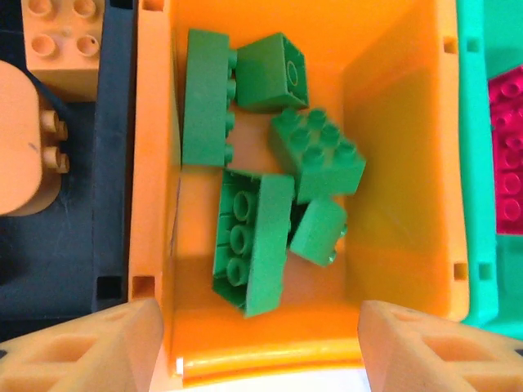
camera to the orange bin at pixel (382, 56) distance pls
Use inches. The orange bin at pixel (382, 56) sits about 6 in away.
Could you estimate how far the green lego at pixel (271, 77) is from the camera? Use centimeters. The green lego at pixel (271, 77) sits about 16 cm away.
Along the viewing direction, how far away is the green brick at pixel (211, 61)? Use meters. It's roughly 0.15 m from the lens.
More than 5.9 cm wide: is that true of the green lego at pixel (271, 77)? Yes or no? no
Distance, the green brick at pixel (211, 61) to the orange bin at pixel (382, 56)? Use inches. Roughly 3 in.
